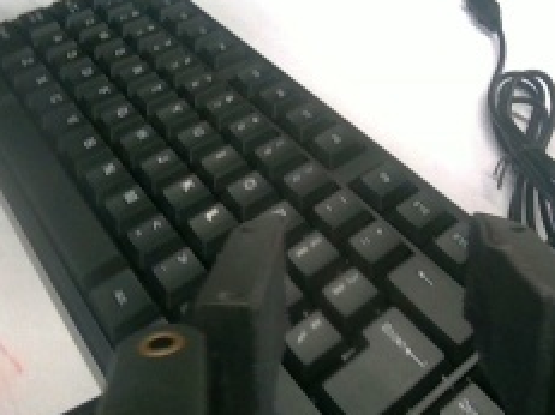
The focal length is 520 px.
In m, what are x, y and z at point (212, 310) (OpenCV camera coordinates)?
(-0.009, 0.015, 0.076)

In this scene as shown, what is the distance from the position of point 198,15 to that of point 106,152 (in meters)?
0.104

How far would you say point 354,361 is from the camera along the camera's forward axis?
0.483 feet

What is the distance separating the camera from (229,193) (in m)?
0.195

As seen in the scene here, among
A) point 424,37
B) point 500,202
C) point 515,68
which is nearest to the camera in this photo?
point 500,202

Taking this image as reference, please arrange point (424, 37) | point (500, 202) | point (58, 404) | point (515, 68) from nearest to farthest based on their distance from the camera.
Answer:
1. point (58, 404)
2. point (500, 202)
3. point (515, 68)
4. point (424, 37)

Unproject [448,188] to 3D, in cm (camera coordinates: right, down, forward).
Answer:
(7.3, -0.8, 21.8)

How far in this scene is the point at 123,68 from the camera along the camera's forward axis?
0.837ft

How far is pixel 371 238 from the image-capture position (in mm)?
174

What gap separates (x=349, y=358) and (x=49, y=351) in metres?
0.104

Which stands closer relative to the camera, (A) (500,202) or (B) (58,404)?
(B) (58,404)

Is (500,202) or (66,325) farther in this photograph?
(500,202)

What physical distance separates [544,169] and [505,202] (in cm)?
2.1

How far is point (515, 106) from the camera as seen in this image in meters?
0.247

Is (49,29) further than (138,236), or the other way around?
(49,29)

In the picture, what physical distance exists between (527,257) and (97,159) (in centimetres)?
17.8

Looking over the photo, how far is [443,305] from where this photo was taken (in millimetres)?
155

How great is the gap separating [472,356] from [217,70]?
0.172 metres

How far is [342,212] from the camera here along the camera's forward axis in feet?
0.599

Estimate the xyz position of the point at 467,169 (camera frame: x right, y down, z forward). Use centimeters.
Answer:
(8.4, -1.7, 22.4)

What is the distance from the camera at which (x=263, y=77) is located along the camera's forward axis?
0.238 meters

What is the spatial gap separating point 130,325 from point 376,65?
0.614ft

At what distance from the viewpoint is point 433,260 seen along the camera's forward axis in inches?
6.75
